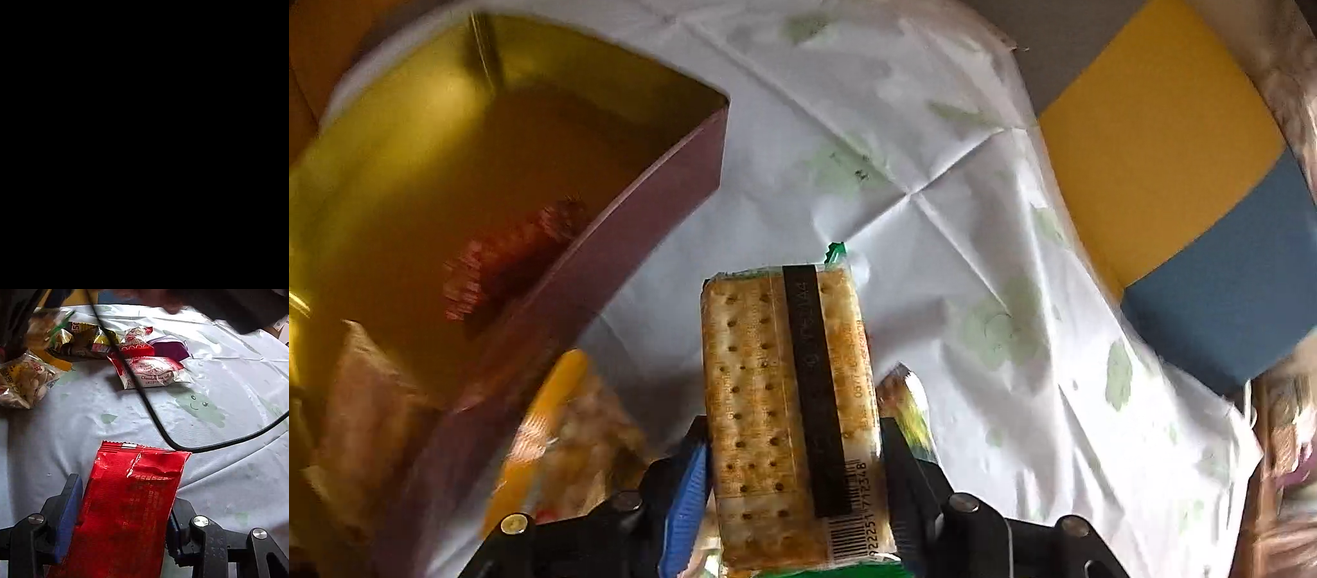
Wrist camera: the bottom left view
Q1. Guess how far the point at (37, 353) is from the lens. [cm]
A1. 17.2 centimeters

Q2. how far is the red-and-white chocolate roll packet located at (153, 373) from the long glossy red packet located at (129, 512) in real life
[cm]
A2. 14.8 centimeters

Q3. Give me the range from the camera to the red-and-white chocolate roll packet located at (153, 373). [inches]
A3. 8.0 inches

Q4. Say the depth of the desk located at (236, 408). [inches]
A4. 8.6 inches

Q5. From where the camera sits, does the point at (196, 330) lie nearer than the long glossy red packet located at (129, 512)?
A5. no

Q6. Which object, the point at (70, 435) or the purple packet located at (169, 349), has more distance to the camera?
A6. the purple packet located at (169, 349)

